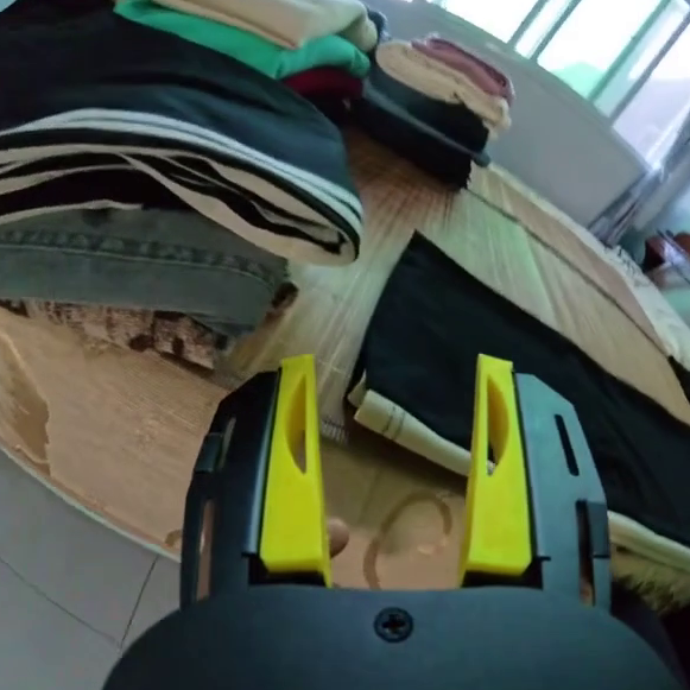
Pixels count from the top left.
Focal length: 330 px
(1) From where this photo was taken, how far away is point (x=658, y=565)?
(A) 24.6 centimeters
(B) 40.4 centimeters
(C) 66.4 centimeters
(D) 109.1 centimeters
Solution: (A)
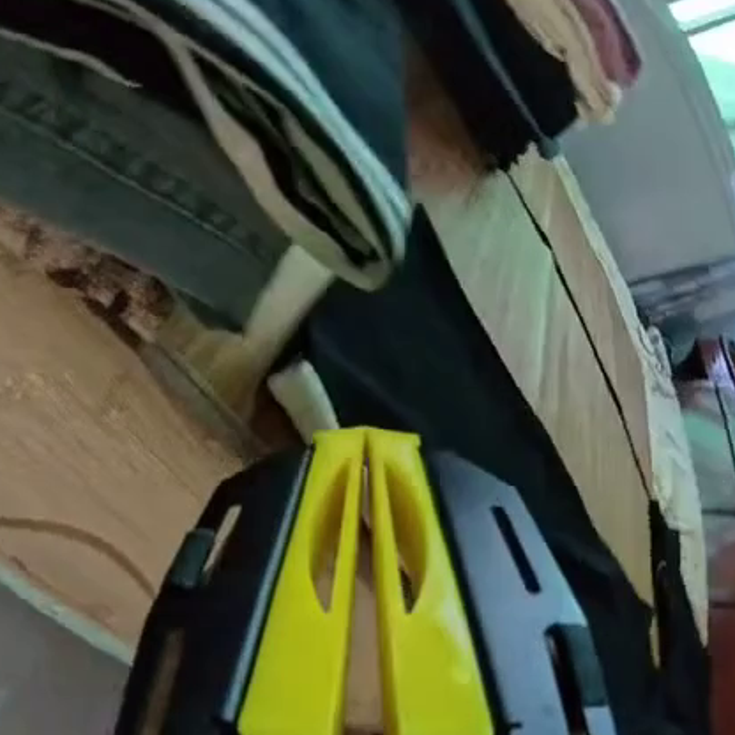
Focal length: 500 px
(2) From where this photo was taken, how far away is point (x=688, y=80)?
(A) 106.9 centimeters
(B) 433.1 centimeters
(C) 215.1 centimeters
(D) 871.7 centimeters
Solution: (C)
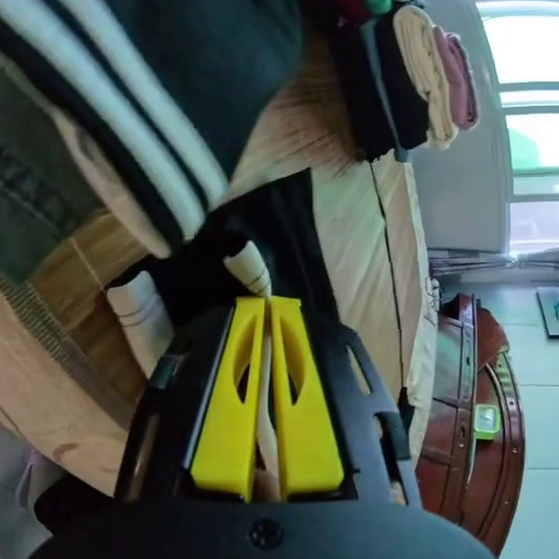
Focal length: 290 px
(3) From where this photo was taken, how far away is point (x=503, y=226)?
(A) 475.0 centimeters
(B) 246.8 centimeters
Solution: (B)
